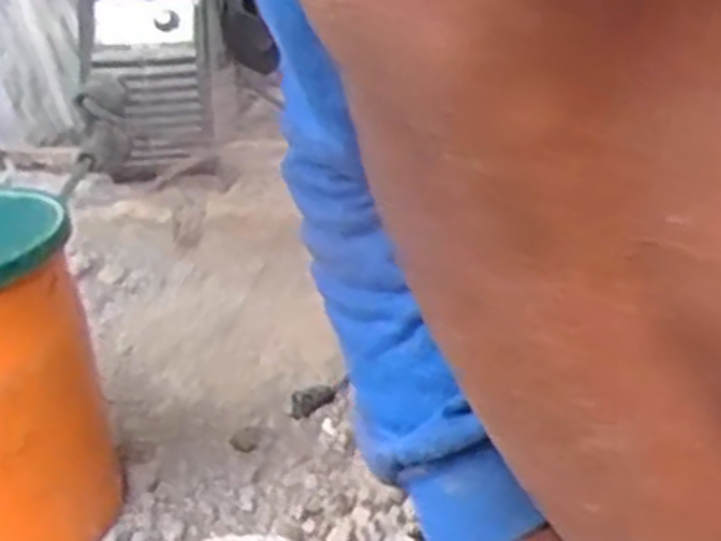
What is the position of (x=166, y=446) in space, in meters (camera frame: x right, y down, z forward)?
(-0.143, 0.131, 0.837)

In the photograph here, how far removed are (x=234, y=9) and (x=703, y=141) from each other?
3.950 feet

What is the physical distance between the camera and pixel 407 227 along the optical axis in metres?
0.234

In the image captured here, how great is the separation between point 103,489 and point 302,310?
0.252 metres

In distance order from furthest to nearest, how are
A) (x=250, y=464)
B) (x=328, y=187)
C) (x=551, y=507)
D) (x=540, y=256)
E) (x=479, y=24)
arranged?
(x=250, y=464) → (x=328, y=187) → (x=551, y=507) → (x=540, y=256) → (x=479, y=24)

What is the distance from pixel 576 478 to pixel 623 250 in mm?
70

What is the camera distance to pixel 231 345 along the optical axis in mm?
961

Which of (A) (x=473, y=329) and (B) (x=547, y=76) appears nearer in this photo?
(B) (x=547, y=76)

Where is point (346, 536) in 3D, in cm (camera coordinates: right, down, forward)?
(-0.7, 16.9, 69.9)

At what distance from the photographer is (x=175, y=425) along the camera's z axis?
876 millimetres

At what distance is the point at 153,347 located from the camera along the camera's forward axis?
1003 millimetres

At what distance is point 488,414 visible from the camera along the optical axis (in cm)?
26.1

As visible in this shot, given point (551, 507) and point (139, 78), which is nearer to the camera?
point (551, 507)

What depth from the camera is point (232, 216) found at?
1129mm

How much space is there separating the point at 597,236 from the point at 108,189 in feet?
3.489

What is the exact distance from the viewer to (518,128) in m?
0.189

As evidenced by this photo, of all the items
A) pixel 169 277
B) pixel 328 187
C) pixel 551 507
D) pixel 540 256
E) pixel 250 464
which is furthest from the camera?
pixel 169 277

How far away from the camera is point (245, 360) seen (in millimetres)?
924

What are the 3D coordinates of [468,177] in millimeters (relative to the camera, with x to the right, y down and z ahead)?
(21, -18, 198)

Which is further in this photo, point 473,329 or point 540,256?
point 473,329

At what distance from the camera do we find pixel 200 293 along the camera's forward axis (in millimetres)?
1069

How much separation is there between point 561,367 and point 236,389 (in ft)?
2.234

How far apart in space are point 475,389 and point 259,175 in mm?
941
